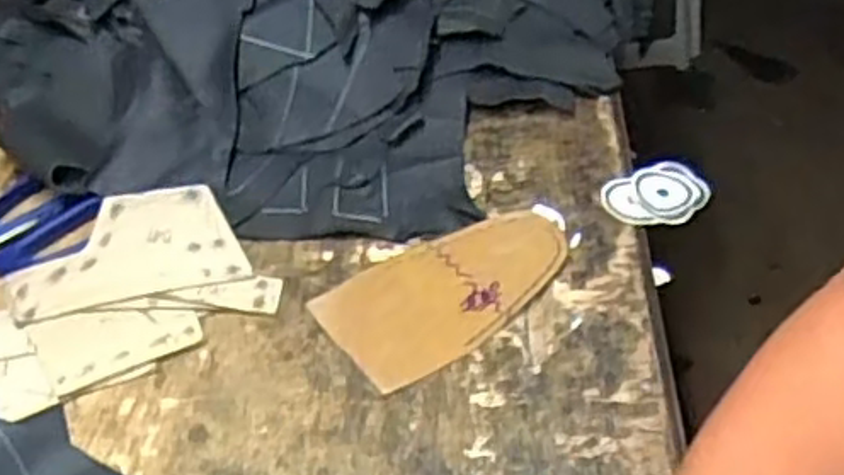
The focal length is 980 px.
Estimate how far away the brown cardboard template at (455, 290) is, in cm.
52.3
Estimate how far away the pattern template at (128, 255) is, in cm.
54.5
